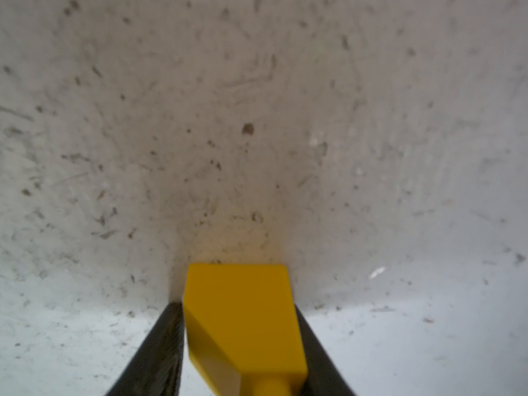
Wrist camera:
Tell me the distance between the camera and the yellow brick near <244, 325>. Use inches.
2.7 inches.

